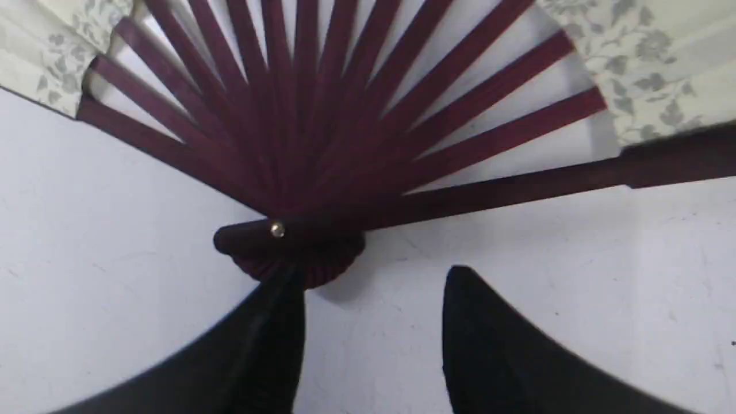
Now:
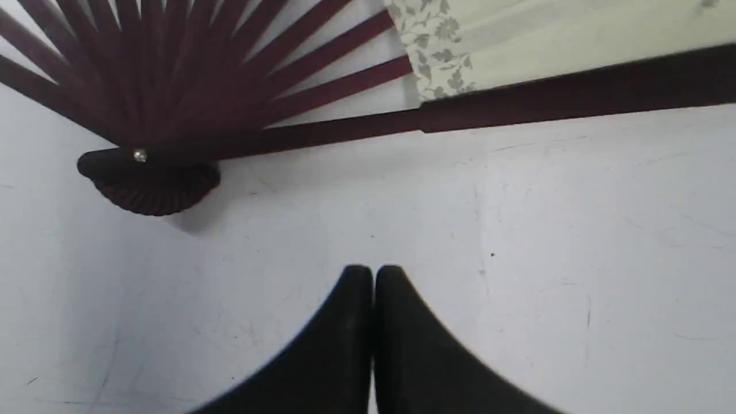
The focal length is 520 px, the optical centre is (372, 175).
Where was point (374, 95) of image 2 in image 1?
[548, 136]
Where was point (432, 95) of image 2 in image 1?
[638, 137]
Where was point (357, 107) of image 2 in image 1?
[527, 152]
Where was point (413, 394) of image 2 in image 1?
on the gripper
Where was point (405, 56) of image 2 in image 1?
[593, 89]
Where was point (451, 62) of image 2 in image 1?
[662, 91]
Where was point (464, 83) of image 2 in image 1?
[686, 117]
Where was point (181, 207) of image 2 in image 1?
[325, 280]
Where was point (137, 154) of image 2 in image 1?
[274, 228]
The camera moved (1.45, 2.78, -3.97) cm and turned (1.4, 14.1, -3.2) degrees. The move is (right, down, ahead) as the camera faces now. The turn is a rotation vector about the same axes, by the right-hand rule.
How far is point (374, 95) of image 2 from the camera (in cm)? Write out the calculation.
Same point in image 1: (548, 136)
Lens distortion: small
Corrected for the turn = (548, 136) rotated by (-1.4, -14.1, 3.2) degrees = (415, 156)
Shift in y = 156 − 95 = 61 px
Pixels from centre = 156 − 175 = -19 px
Depth = (focal length × move down − pixels from centre × move ahead) ÷ shift = (520 × 2.78 − (-19) × (-3.97)) ÷ 61 = (1445.6 − 75.43) ÷ 61 = 1370.17 ÷ 61 = 22.5 cm
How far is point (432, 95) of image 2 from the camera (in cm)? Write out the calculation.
Same point in image 1: (638, 137)
Lens distortion: small
Corrected for the turn = (638, 137) rotated by (-1.4, -14.1, 3.2) degrees = (493, 163)
Shift in y = 163 − 95 = 68 px
Pixels from centre = 163 − 175 = -12 px
Depth = (focal length × move down − pixels from centre × move ahead) ÷ shift = (520 × 2.78 − (-12) × (-3.97)) ÷ 68 = (1445.6 − 47.64) ÷ 68 = 1397.96 ÷ 68 = 20.6 cm
